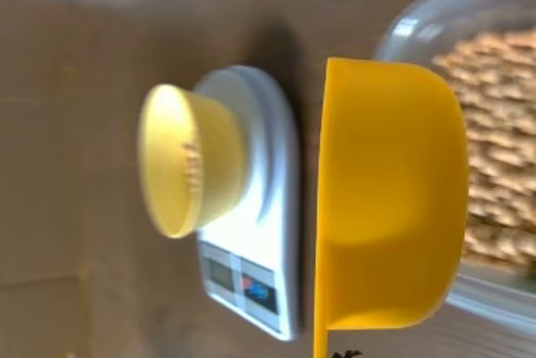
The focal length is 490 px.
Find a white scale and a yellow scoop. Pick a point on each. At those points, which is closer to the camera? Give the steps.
White scale: pixel (249, 239), depth ≈ 41.0 cm
Yellow scoop: pixel (392, 166), depth ≈ 9.7 cm
Comparison: 9.7 < 41.0
Closer to the camera: yellow scoop
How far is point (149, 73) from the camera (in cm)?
63.8
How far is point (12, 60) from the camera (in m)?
0.979
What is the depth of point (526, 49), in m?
0.171
